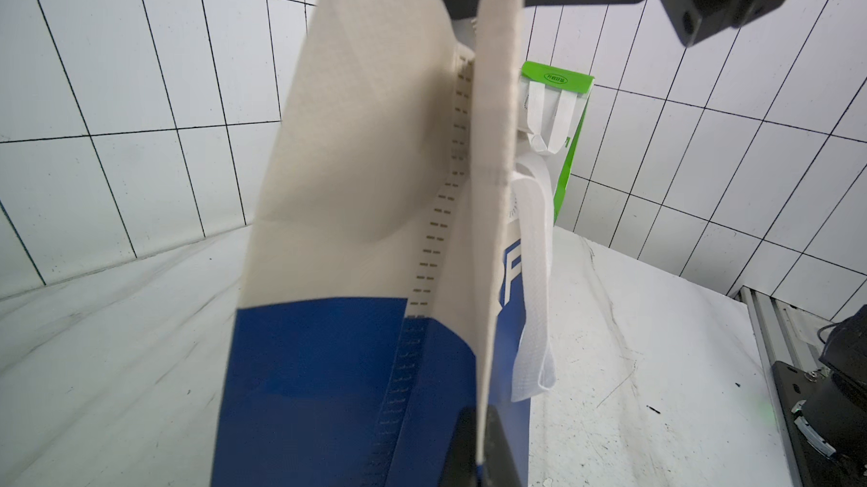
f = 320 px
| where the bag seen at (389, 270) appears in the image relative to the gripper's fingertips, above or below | Above. |
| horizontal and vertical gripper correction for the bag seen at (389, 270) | Left 3 cm; up 3 cm. |
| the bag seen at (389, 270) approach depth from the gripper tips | 3 cm. |
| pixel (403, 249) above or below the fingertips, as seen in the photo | Above. |
